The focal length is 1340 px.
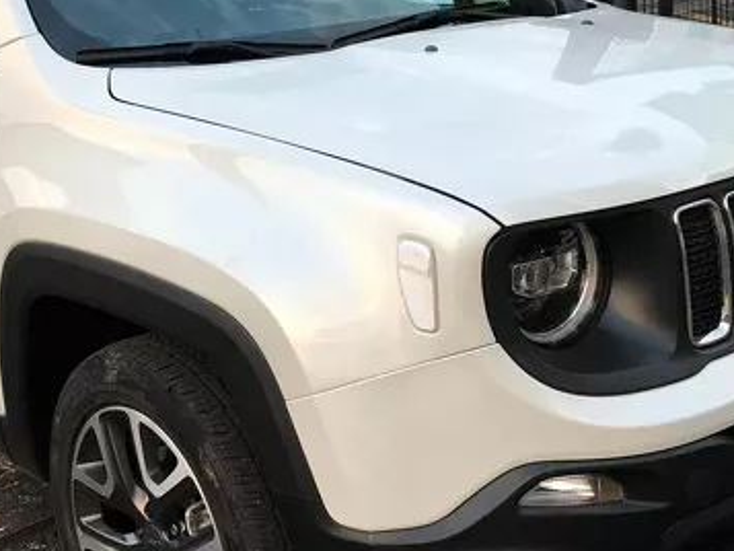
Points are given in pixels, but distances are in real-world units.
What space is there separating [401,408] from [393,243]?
272mm

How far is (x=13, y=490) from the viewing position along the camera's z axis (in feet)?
13.4

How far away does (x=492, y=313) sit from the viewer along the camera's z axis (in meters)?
2.20

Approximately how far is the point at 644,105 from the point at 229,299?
0.91 meters

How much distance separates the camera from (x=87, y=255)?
2.64 metres

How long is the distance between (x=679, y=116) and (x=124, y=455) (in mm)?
1320

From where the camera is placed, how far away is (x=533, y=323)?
7.69 ft

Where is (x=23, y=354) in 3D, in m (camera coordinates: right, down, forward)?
(-0.76, 0.18, 2.95)

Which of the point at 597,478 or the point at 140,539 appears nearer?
the point at 597,478

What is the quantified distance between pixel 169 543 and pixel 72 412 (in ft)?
1.14

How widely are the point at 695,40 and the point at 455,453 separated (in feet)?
4.93

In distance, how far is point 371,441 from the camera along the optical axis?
7.34ft

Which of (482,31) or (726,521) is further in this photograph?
(482,31)

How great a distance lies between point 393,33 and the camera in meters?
3.17

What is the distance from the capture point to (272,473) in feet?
7.85

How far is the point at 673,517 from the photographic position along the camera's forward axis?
2.32 metres

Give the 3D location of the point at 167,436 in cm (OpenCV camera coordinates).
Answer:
(-38, 31, 257)

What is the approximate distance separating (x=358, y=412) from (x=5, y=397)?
117cm

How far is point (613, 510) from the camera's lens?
7.45 feet

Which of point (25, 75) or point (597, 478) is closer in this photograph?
point (597, 478)

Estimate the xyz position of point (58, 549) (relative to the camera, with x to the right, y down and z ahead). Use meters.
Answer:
(-0.85, 0.76, 3.68)
